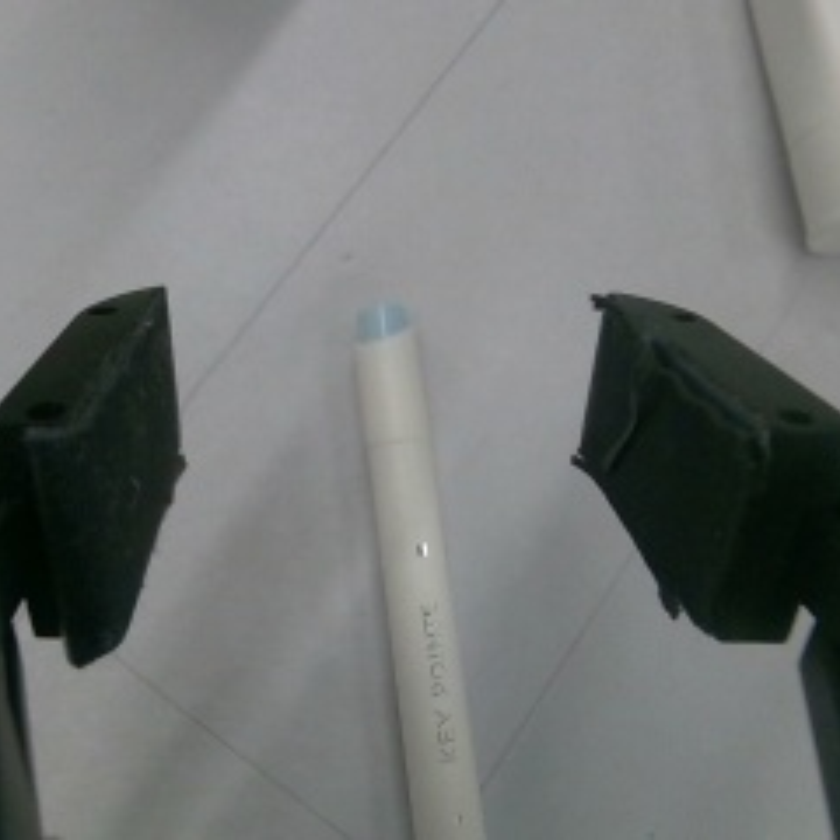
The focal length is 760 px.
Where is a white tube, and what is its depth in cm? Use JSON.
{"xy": [390, 390], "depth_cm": 14.7}
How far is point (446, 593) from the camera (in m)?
0.14
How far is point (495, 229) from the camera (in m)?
0.17
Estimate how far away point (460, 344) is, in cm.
16.0
